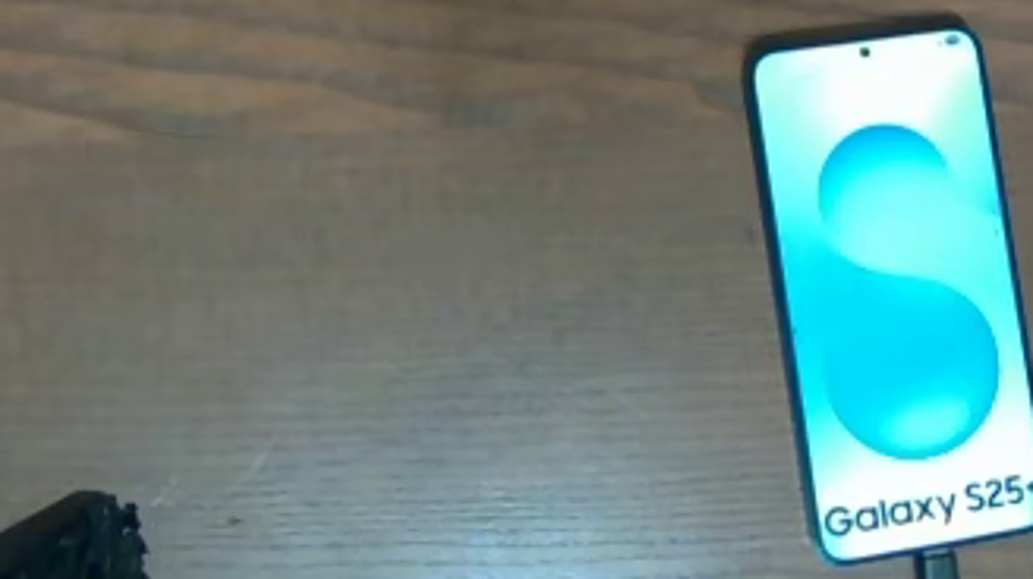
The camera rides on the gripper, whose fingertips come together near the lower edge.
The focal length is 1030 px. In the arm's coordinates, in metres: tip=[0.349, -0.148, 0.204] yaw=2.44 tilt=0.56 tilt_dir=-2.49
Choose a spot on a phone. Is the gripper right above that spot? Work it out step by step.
Phone: pixel (873, 114)
Where the gripper would land: (497, 367)
Error right in the image ≈ 0.112 m
Error up in the image ≈ 0.078 m
Image right, in the arm's axes = (cos(yaw), sin(yaw)) = (cos(2.44), sin(2.44)) = (-0.764, 0.645)
Image up, in the arm's axes = (-sin(yaw), cos(yaw)) = (-0.645, -0.764)
Move = error right · image right + error up · image up = 0.112 · (-0.764, 0.645) + 0.078 · (-0.645, -0.764) = (-0.136, 0.013) m
Goal = tip + move = (0.349, -0.148) + (-0.136, 0.013) = (0.213, -0.135) m
Distance to move = √((-0.136)² + 0.013²) = 0.137 m
Lined up (within 0.02 m)? 0.137 ≥ 0.02, so no
